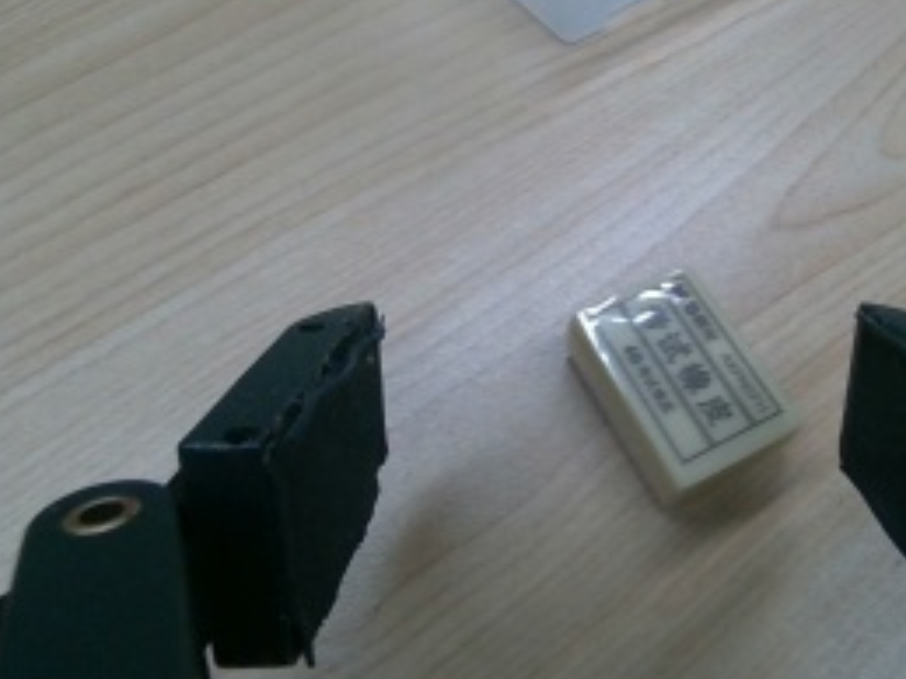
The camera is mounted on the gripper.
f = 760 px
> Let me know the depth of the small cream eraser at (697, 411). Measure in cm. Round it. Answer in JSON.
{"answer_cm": 12}
